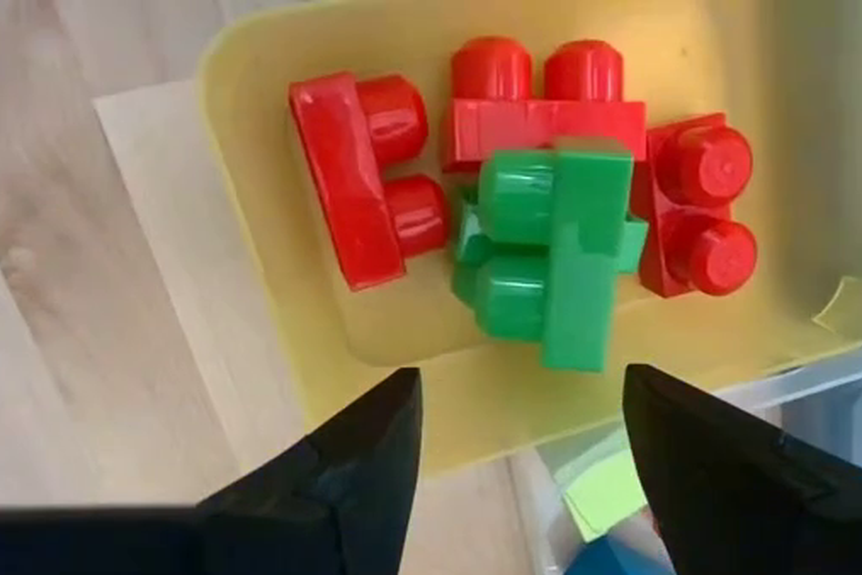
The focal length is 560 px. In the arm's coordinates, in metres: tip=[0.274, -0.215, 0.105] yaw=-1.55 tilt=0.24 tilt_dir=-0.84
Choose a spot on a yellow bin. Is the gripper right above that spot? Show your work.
Yellow bin: pixel (823, 187)
Spot straight below the gripper: (442, 298)
Error right in the image ≈ 0.125 m
Error up in the image ≈ 0.041 m
Image right, in the arm's axes = (cos(yaw), sin(yaw)) = (cos(-1.55), sin(-1.55)) = (0.021, -1.000)
Image up, in the arm's axes = (-sin(yaw), cos(yaw)) = (1.000, 0.021)
Move = error right × image right + error up × image up = 0.125 × (0.021, -1.000) + 0.041 × (1.000, 0.021) = (0.044, -0.124) m
Target = tip + move = (0.274, -0.215) + (0.044, -0.124) = (0.318, -0.339) m
Distance to move = √(0.044² + (-0.124)²) = 0.132 m
Lined up (within 0.02 m)? 0.132 ≥ 0.02, so no
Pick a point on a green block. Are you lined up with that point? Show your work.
Green block: pixel (553, 256)
Spot straight below the gripper: (442, 298)
Error right in the image ≈ 0.020 m
Error up in the image ≈ 0.023 m
Image right, in the arm's axes = (cos(yaw), sin(yaw)) = (cos(-1.55), sin(-1.55)) = (0.021, -1.000)
Image up, in the arm's axes = (-sin(yaw), cos(yaw)) = (1.000, 0.021)
Move = error right × image right + error up × image up = 0.020 × (0.021, -1.000) + 0.023 × (1.000, 0.021) = (0.023, -0.020) m
Target = tip + move = (0.274, -0.215) + (0.023, -0.020) = (0.297, -0.235) m
Distance to move = √(0.023² + (-0.020)²) = 0.030 m
Lined up (within 0.02 m)? 0.030 ≥ 0.02, so no
